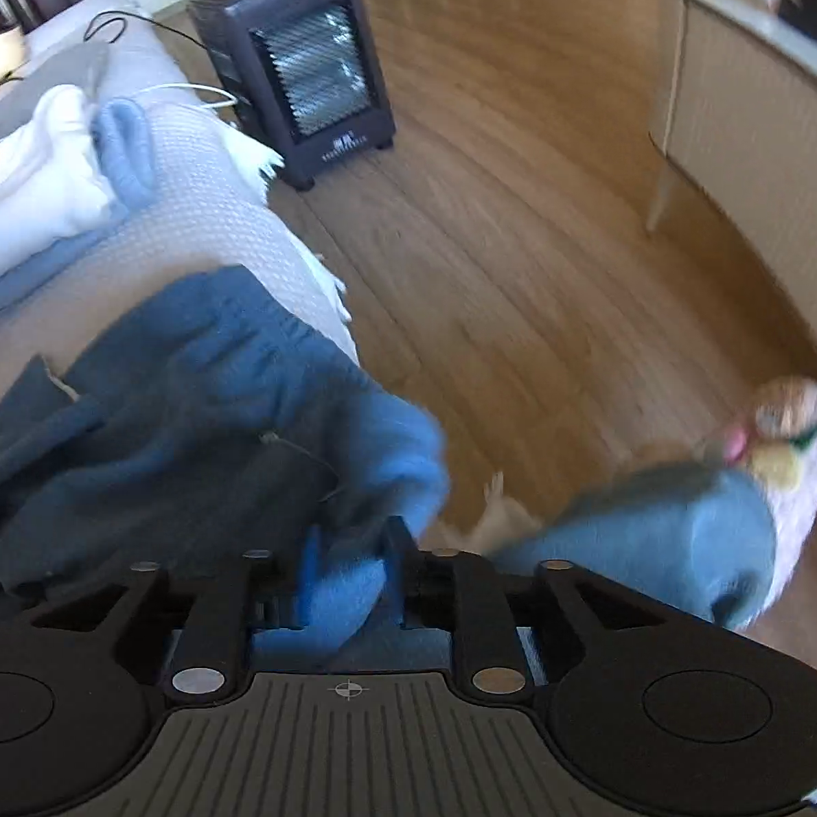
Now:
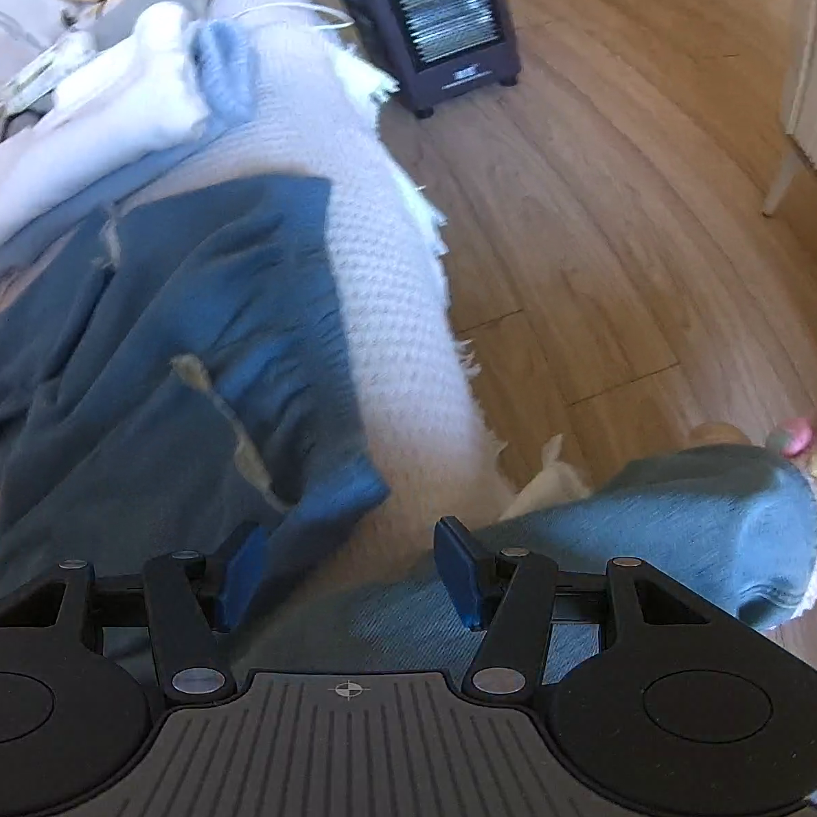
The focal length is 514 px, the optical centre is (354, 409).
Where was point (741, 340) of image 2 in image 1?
[642, 356]
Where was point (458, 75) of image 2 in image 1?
[335, 144]
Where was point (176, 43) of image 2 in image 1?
[79, 125]
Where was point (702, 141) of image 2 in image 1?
[577, 176]
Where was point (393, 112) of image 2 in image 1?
[276, 188]
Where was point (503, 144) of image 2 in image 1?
[385, 207]
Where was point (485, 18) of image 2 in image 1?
[359, 84]
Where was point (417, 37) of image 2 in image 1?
[295, 110]
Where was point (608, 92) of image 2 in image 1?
[482, 142]
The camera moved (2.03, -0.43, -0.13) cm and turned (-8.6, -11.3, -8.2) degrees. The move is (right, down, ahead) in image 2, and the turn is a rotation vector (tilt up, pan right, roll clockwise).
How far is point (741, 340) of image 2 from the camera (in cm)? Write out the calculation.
Match in image 1: (642, 356)
Lens distortion: too large to triangulate
Depth ~ 51.3 cm
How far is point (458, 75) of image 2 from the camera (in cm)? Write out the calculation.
Match in image 1: (335, 144)
Lens distortion: too large to triangulate
Depth ~ 77.6 cm
